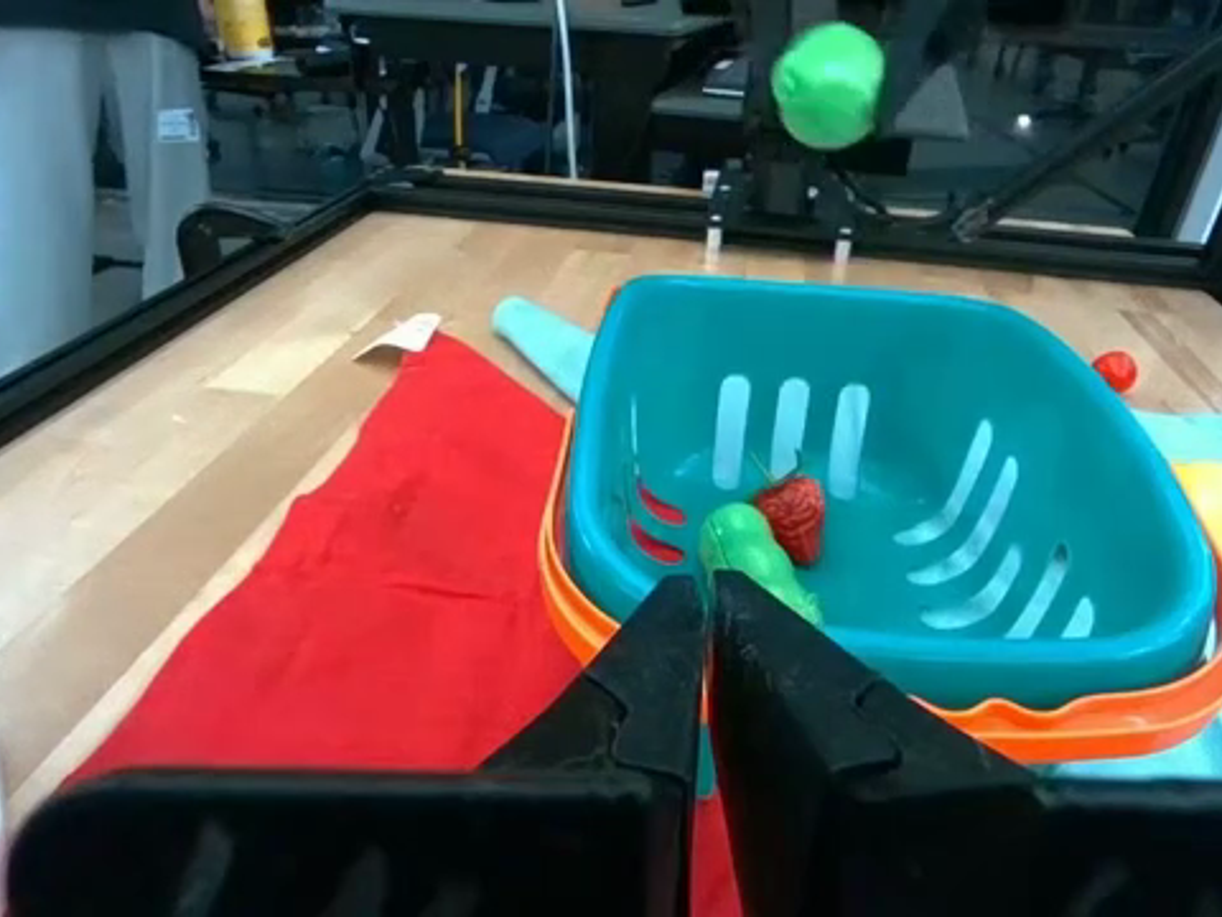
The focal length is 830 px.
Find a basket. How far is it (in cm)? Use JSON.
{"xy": [1009, 582], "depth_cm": 28.8}
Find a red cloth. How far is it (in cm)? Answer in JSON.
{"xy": [375, 661], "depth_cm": 27.3}
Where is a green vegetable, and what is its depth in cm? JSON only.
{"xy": [737, 536], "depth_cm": 29.5}
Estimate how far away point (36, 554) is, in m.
0.309
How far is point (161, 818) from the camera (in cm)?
3.4
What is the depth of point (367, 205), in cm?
71.2
